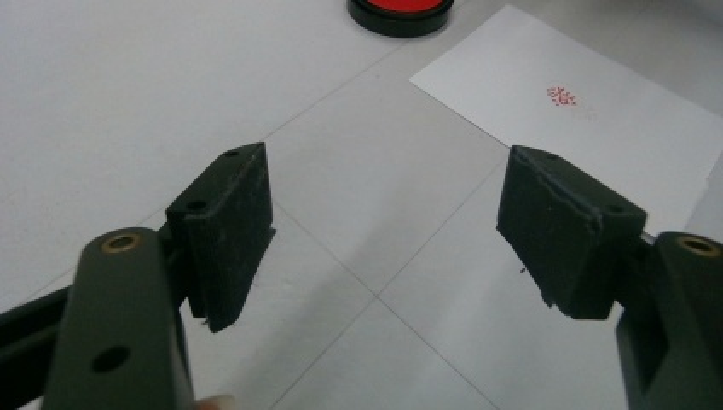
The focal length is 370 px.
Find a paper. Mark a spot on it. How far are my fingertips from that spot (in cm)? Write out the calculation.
Where the fingertips would meet: pixel (378, 189), depth ≈ 10.8 cm
Paper: pixel (553, 98), depth ≈ 20.7 cm
Forward = object depth − fingertip depth = 20.7 − 10.8 = 9.9 cm
Right of the fingertips ≈ 10.3 cm
Down from the fingertips ≈ -5.5 cm
Distance = √(forward² + right² + down²) = √(9.9² + 10.3² + (-5.5)²) = 15.3 cm
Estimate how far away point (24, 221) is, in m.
0.152
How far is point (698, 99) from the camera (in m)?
0.213
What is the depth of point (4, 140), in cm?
17.2
